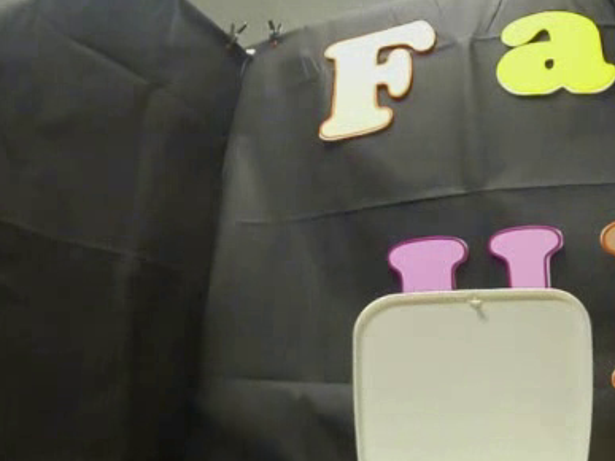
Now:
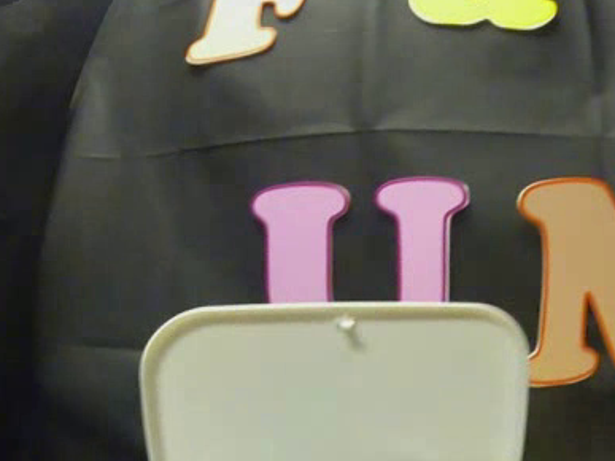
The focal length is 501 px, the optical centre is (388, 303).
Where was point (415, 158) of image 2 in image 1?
[518, 211]
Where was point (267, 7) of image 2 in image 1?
[381, 88]
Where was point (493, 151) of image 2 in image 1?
[580, 201]
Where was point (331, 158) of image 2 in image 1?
[450, 216]
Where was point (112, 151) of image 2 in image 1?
[263, 215]
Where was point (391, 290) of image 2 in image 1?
hidden
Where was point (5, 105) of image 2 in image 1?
[168, 176]
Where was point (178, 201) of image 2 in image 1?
[326, 255]
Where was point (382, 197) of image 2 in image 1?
[493, 245]
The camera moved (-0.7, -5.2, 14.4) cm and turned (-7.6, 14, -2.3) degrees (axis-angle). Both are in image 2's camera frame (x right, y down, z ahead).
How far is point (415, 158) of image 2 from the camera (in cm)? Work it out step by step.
In image 1: (518, 211)
Lens distortion: too large to triangulate
Depth ≈ 61.4 cm
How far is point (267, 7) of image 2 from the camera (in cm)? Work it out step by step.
In image 1: (381, 88)
Lens distortion: too large to triangulate
Depth ≈ 66.5 cm
